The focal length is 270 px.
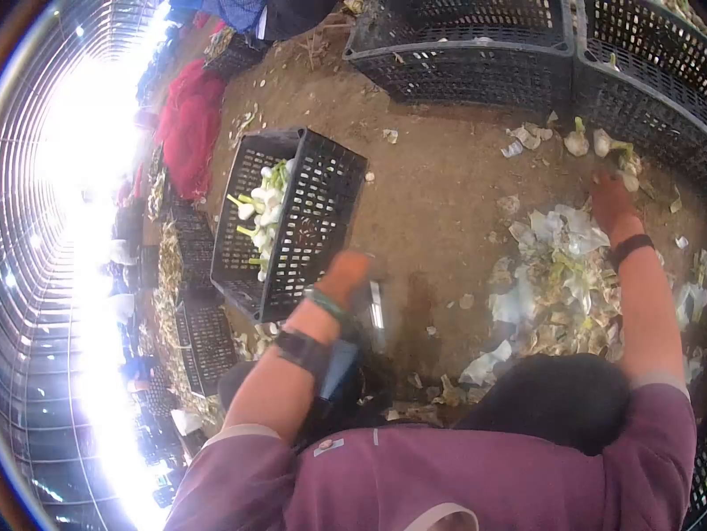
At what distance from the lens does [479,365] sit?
0.496 metres

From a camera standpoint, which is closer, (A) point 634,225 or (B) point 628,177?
(A) point 634,225

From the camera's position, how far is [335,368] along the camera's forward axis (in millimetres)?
273

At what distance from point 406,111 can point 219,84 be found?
153.6 cm

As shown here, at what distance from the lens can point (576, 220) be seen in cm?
37.8

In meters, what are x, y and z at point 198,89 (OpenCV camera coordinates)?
(-1.143, -1.244, 1.405)

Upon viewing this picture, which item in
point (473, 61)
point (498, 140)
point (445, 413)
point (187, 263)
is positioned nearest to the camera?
point (473, 61)

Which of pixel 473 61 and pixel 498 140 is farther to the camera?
pixel 498 140

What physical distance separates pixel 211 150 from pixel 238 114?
0.355 metres

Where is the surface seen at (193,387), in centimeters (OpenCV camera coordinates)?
(-89.5, 64.9, 119.4)

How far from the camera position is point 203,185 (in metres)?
1.452

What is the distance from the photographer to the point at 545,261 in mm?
415

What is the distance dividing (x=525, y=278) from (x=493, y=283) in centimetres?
7.0

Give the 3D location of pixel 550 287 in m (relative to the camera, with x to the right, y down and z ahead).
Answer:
(0.353, 0.039, 0.396)

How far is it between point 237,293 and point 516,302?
2.162ft

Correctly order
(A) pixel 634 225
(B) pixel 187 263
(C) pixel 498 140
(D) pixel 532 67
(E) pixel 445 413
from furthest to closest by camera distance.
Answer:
1. (B) pixel 187 263
2. (E) pixel 445 413
3. (C) pixel 498 140
4. (D) pixel 532 67
5. (A) pixel 634 225

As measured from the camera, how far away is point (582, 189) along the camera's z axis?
0.370m

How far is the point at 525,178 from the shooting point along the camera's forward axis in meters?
0.441

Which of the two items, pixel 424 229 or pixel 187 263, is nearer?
pixel 424 229

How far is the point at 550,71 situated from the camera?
0.838 feet

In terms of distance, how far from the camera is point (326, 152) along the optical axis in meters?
0.564

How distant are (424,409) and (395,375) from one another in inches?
4.60

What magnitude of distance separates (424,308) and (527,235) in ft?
0.917
